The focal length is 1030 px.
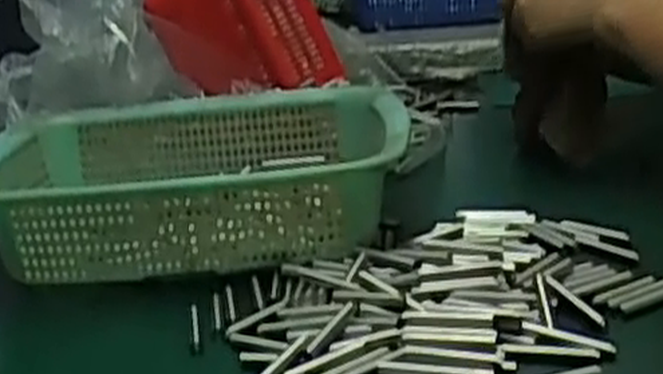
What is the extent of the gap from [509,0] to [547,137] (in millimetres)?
129

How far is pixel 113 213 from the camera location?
2.098ft

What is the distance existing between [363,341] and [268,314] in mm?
72

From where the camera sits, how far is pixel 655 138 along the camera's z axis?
0.887m

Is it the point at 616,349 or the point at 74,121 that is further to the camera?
the point at 74,121

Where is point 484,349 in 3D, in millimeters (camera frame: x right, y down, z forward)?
(79, 84, 536)

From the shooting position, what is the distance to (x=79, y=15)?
84.4cm

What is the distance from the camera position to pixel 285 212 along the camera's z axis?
631 mm

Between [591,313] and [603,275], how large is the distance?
1.93 inches

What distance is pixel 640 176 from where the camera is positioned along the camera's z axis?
867mm

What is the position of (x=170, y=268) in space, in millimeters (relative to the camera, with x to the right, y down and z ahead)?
(-104, 53, 659)

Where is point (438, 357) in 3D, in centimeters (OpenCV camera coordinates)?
(5.5, 8.7, 52.5)

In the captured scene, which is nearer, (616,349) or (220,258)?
(616,349)

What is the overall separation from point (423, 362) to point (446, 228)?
0.601 feet

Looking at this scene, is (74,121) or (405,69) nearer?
(74,121)

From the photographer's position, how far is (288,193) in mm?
624

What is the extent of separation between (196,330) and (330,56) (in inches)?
25.53

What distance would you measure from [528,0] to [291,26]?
43.4cm

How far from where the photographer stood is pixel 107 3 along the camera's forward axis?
82.9cm

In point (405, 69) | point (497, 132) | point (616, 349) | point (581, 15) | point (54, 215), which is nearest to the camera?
point (616, 349)

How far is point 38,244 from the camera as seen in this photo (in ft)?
2.119

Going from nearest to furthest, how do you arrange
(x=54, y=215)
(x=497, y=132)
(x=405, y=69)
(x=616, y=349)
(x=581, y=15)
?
(x=616, y=349)
(x=54, y=215)
(x=581, y=15)
(x=497, y=132)
(x=405, y=69)

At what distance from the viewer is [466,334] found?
1.797 ft
